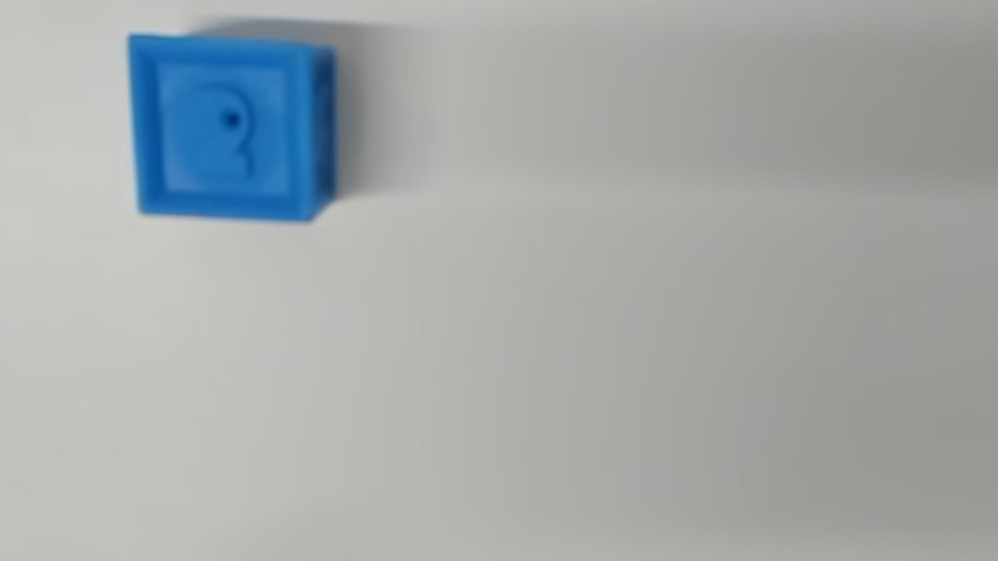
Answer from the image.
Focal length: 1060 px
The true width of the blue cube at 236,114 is 0.064 m.
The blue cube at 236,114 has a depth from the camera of 0.330 m.
